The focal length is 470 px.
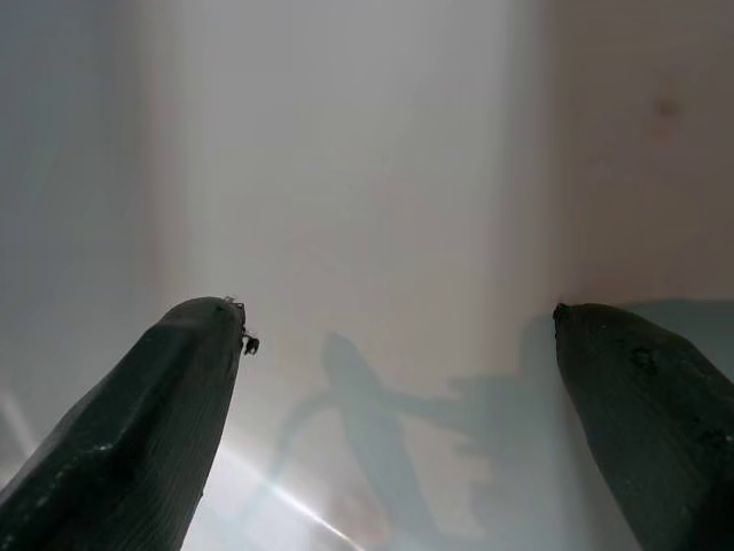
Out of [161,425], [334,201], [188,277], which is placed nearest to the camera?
[161,425]

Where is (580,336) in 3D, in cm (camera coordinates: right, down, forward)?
(4.1, 1.3, 8.9)

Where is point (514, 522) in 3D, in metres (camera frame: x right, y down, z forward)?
(0.040, 0.068, 0.122)

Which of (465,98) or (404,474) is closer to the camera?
(465,98)

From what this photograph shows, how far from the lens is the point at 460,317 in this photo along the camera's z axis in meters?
0.117

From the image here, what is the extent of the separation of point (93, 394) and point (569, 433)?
0.314ft

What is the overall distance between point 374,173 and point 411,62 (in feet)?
0.087

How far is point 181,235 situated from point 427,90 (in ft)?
0.326

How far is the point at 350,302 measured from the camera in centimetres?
13.3

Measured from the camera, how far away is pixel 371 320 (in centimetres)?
13.4

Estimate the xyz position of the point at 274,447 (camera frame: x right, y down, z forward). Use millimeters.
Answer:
(-33, 65, 166)

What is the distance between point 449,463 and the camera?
0.132 meters

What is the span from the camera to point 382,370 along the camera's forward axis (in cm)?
13.7

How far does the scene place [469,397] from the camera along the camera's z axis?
0.122 meters

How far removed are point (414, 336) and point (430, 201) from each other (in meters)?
0.039

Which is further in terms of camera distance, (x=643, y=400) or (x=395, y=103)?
(x=395, y=103)

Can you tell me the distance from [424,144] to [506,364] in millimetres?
56

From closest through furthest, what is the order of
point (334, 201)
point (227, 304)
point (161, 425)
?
point (161, 425) → point (227, 304) → point (334, 201)

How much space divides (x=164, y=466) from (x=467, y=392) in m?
0.080

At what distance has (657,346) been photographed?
73 millimetres

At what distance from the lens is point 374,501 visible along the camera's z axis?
0.149 m

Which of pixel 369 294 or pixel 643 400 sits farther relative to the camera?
pixel 369 294

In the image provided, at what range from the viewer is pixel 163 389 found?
64 mm
